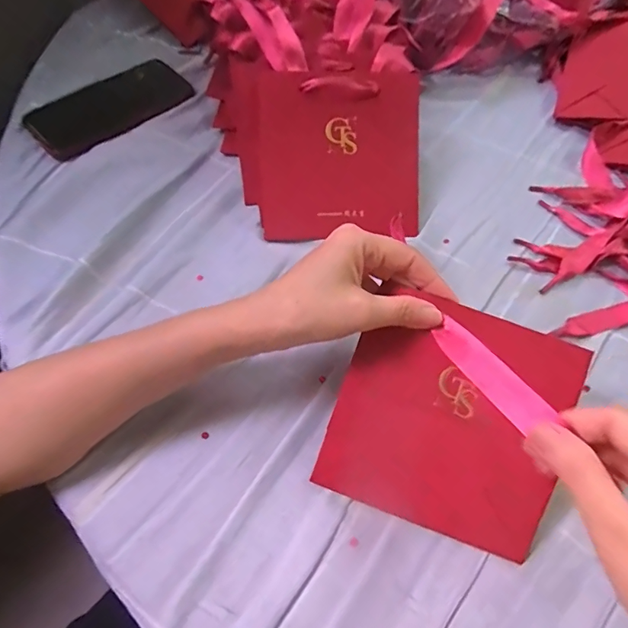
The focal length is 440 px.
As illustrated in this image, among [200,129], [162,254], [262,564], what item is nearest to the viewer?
[262,564]

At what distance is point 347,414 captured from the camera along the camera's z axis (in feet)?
0.926

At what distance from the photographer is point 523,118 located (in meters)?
0.497

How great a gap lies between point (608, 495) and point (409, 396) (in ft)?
0.376

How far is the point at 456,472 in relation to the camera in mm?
279

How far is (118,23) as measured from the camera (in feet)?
1.786

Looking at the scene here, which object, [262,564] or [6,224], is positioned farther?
[6,224]

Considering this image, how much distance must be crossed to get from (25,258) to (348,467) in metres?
0.316

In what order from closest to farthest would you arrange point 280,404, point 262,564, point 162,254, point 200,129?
point 262,564 < point 280,404 < point 162,254 < point 200,129

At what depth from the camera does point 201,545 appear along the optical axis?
27.0cm

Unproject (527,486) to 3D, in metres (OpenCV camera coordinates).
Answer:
(0.131, 0.106, 0.271)

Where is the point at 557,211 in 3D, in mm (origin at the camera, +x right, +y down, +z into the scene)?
(234, -99, 423)

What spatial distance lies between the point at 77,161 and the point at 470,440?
432 mm

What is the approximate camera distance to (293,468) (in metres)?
0.294

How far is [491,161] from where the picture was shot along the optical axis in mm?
462

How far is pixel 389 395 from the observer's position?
0.280 meters

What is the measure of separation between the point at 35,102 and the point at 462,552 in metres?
0.568

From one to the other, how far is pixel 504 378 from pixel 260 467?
166 millimetres

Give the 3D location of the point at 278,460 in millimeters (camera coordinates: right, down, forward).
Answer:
(-24, 99, 297)

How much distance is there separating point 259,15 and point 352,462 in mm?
370

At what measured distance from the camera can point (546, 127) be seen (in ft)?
1.601
